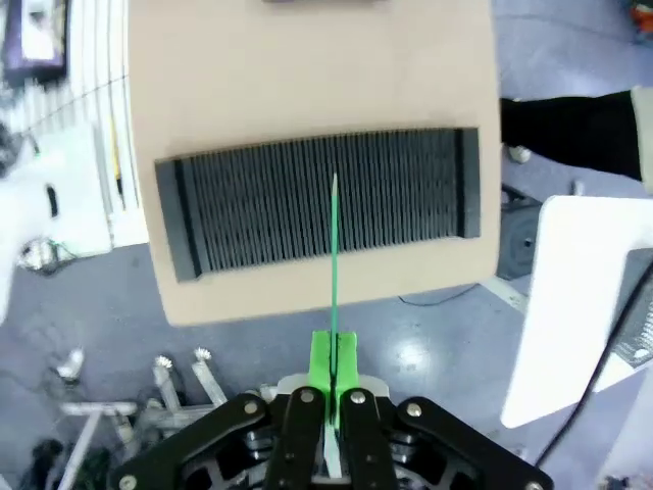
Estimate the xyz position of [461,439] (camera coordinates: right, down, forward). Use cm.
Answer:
(3.7, 5.0, 8.5)

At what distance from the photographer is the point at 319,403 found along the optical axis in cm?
10.4

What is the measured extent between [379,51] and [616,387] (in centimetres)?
331.7

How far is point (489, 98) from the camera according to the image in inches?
21.48

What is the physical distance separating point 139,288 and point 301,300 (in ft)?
3.69

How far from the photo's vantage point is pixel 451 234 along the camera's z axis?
581 millimetres

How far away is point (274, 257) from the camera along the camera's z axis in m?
0.55

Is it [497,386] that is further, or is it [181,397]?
[497,386]

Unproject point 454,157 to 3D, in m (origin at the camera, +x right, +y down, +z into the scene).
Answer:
(0.205, -0.154, 0.543)

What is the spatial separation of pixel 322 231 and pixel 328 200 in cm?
4.7

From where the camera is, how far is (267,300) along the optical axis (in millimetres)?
584

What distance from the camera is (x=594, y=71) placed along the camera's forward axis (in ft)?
4.79

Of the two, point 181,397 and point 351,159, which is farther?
point 181,397

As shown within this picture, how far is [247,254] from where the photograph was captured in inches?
21.11

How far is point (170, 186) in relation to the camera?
0.47m

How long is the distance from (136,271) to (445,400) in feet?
5.72

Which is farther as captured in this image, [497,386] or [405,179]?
[497,386]

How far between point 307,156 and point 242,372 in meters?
1.35

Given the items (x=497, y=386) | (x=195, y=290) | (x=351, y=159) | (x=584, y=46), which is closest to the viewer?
(x=351, y=159)

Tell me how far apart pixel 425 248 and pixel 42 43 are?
81.4 centimetres

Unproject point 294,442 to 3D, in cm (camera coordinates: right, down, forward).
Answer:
(-0.8, 4.9, 8.7)

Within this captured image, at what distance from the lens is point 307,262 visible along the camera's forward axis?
1.885 feet

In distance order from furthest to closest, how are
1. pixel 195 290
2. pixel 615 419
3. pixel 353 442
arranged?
pixel 615 419
pixel 195 290
pixel 353 442
